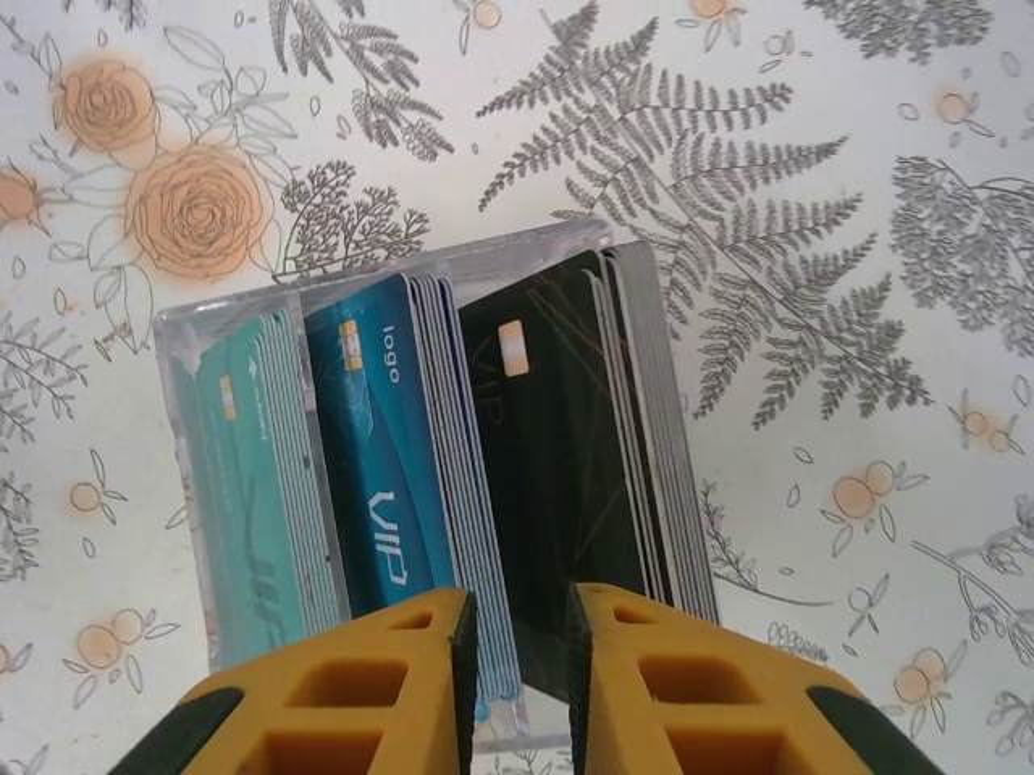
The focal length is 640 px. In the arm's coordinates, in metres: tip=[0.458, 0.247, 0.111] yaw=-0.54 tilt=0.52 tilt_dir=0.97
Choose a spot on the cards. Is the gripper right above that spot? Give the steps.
Cards: pixel (404, 469)
Where the gripper would land: (515, 562)
Offset right in the picture ≈ -0.022 m
Offset up in the picture ≈ 0.019 m
Picture right, in the arm's axes = (cos(yaw), sin(yaw)) = (cos(-0.54), sin(-0.54)) = (0.858, -0.514)
Picture up, in the arm's axes = (-sin(yaw), cos(yaw)) = (0.514, 0.858)
Move = offset right * picture right + offset up * picture up = -0.022 * (0.858, -0.514) + 0.019 * (0.514, 0.858) = (-0.009, 0.028) m
New position = tip + move = (0.458, 0.247) + (-0.009, 0.028) = (0.449, 0.275) m
Distance to move = sqrt((-0.009)^2 + 0.028^2) = 0.029 m
Lined up (within 0.02 m)? 0.029 >= 0.02, so no
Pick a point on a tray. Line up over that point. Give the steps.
Tray: pixel (186, 347)
Where the gripper would land: (515, 562)
Offset right in the picture ≈ -0.094 m
Offset up in the picture ≈ 0.052 m
Picture right, in the arm's axes = (cos(yaw), sin(yaw)) = (cos(-0.54), sin(-0.54)) = (0.858, -0.514)
Picture up, in the arm's axes = (-sin(yaw), cos(yaw)) = (0.514, 0.858)
Move = offset right * picture right + offset up * picture up = -0.094 * (0.858, -0.514) + 0.052 * (0.514, 0.858) = (-0.054, 0.093) m
New position = tip + move = (0.458, 0.247) + (-0.054, 0.093) = (0.404, 0.340) m
Distance to move = sqrt((-0.054)^2 + 0.093^2) = 0.108 m
Lined up already (within 0.02 m)? 0.108 >= 0.02, so no
